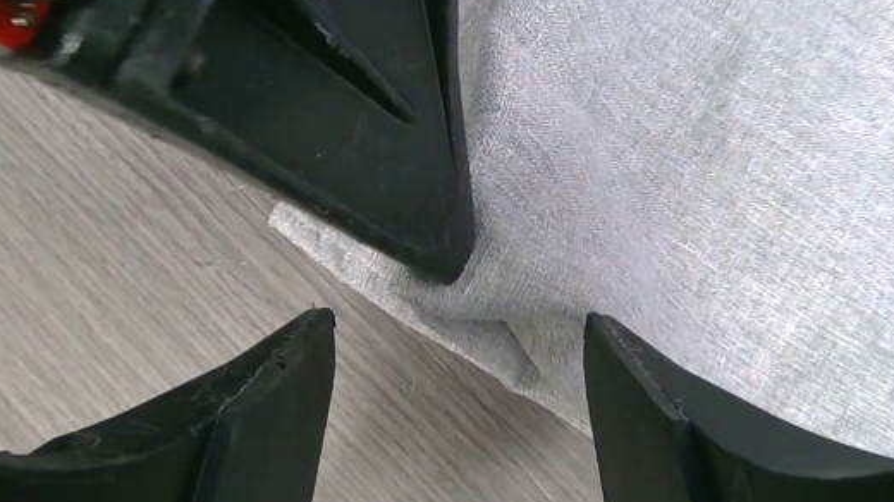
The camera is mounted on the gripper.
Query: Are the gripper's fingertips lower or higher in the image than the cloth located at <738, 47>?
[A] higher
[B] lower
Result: B
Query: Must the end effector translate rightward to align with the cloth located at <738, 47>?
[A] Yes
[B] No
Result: A
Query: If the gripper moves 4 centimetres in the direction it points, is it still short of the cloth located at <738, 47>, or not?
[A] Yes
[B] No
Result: A
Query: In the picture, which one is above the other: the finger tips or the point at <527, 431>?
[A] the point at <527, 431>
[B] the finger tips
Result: B
